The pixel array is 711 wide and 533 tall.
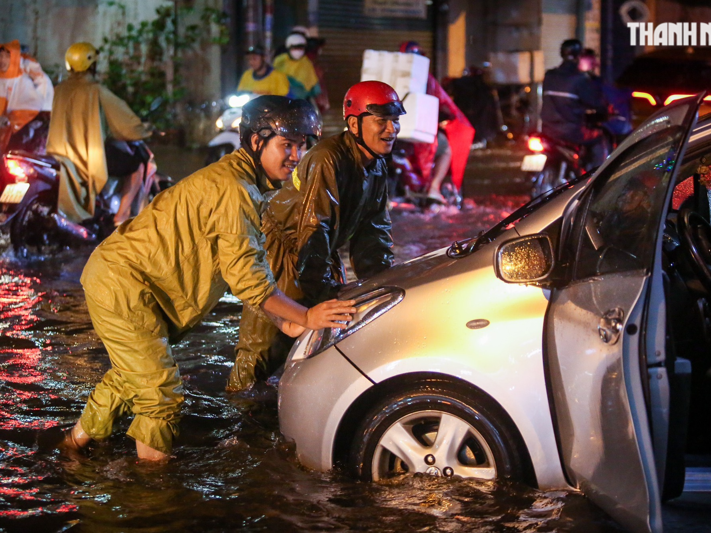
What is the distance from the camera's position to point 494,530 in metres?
3.25

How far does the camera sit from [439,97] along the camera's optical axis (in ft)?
36.6

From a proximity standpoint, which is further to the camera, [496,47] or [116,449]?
[496,47]

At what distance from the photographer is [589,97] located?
10.6 meters

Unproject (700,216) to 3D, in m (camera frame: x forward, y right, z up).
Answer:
(3.70, 1.38, 0.20)

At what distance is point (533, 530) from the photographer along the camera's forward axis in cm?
323

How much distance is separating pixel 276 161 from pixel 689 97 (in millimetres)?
1645

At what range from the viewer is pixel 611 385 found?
2.82m

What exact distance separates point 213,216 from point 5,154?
19.2ft

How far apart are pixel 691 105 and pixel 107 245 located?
229 centimetres

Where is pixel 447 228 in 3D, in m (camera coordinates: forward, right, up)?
(10.06, 1.00, 0.41)

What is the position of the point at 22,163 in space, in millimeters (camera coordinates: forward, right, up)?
(8452, -3021, 933)

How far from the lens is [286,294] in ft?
14.7

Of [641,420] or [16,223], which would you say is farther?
[16,223]

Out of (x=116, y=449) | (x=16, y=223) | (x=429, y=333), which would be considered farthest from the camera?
(x=16, y=223)

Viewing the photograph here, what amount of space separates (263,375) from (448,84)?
12.9 meters

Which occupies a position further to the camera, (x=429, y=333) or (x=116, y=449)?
(x=116, y=449)

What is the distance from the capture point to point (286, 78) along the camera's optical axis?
12.0 meters

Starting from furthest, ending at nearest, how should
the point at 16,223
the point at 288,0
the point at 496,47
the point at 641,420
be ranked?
the point at 496,47 → the point at 288,0 → the point at 16,223 → the point at 641,420

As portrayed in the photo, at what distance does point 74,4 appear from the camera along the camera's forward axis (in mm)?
14414

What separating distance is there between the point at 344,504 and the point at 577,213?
1354 mm

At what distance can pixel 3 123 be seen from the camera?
929 cm

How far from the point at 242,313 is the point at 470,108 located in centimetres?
1245
